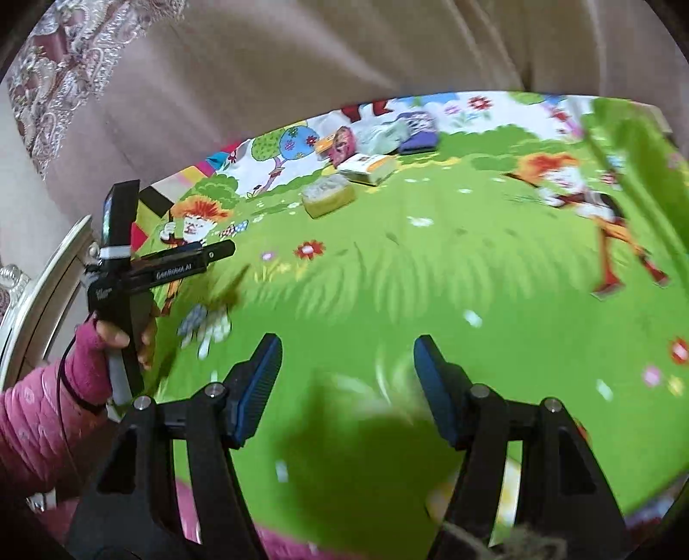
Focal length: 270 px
In this image, is the spot at (427, 223) over 20 centimeters away from the camera? True or false?
true
For this image, determine the depth of the spot at (365, 46).
36 centimeters
Please give distance of the spot at (365, 46) from the spot at (427, 223).
37 centimeters
Report the point-to-point distance between the spot at (538, 130) and the spot at (354, 110).
37 centimeters
closer one? the spot at (354, 110) / the spot at (538, 130)
the spot at (538, 130)
Q: distance between the spot at (373, 259) and the spot at (446, 478)?
20 centimeters
